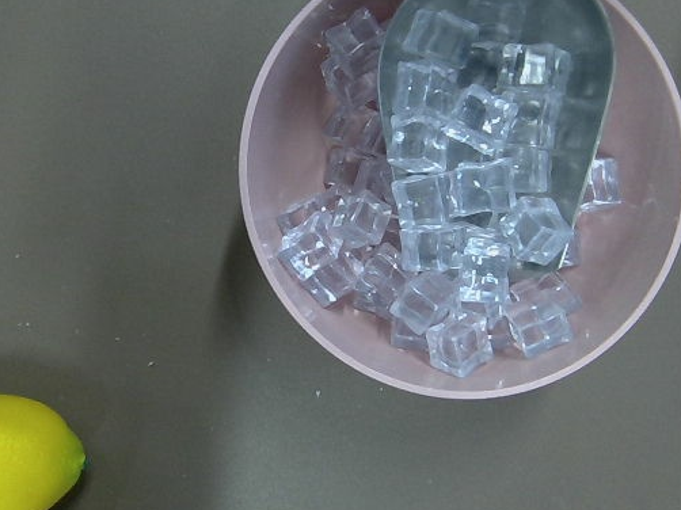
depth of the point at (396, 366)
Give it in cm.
Around 30 centimetres
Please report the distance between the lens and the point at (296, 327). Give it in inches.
Around 15 inches
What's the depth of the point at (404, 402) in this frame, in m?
Around 0.37 metres
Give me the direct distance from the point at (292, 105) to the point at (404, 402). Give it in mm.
Around 184 millimetres
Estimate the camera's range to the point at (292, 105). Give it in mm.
Around 313 millimetres
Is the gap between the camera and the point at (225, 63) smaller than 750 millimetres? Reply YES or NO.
YES
